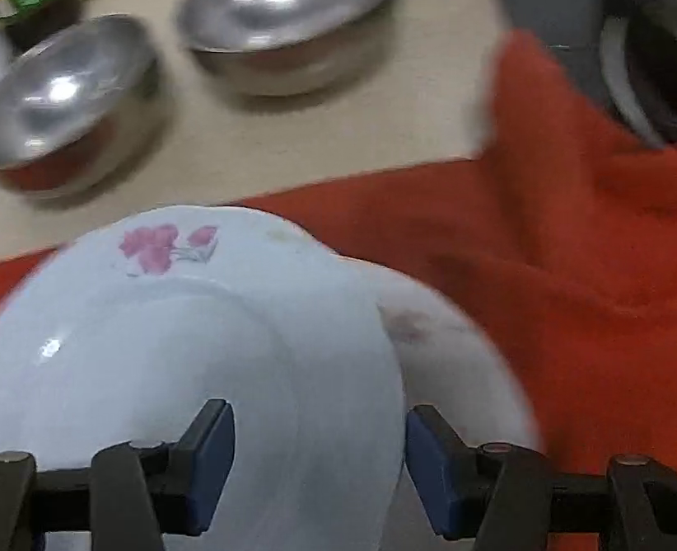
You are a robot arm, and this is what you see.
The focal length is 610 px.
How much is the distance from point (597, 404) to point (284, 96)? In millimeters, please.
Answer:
220
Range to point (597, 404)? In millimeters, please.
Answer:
167
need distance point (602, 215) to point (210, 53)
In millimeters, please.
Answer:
180
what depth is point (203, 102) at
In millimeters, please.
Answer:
324
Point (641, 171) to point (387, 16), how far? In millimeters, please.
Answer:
143
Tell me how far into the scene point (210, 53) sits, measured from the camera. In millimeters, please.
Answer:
260
